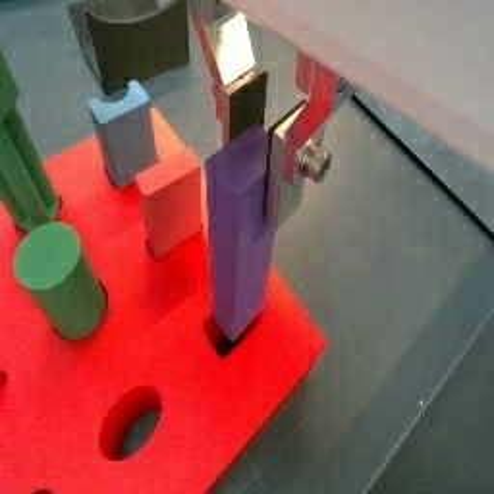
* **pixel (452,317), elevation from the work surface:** 0.0 cm.
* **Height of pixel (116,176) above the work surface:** 6.1 cm.
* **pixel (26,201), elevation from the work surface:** 7.9 cm.
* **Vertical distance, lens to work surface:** 24.0 cm.
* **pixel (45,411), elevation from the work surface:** 4.9 cm.
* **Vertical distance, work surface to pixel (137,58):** 2.3 cm.
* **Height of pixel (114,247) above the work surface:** 5.0 cm.
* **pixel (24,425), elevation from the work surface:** 4.9 cm.
